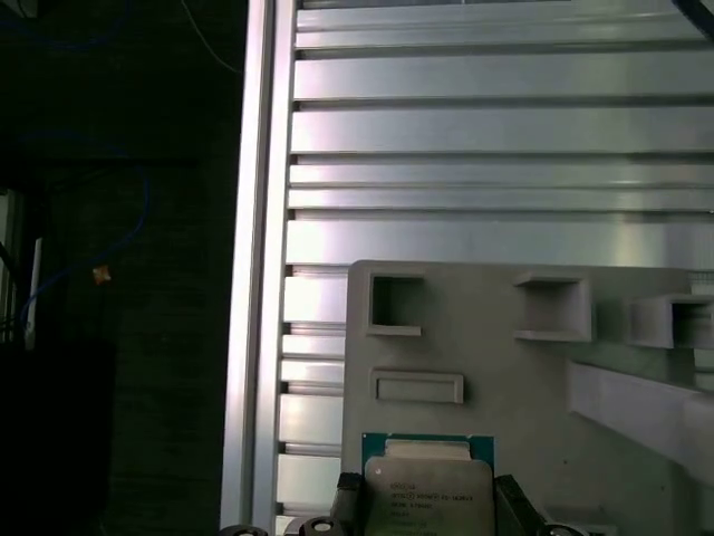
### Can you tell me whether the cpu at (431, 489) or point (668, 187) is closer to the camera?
I'd say the cpu at (431, 489).

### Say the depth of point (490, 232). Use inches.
It's 11.4 inches away.

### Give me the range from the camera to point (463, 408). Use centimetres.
27.5 centimetres, roughly.

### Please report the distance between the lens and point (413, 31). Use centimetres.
30.7 centimetres or so.

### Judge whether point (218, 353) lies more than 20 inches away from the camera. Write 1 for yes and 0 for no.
1

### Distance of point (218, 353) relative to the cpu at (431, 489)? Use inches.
I get 39.0 inches.

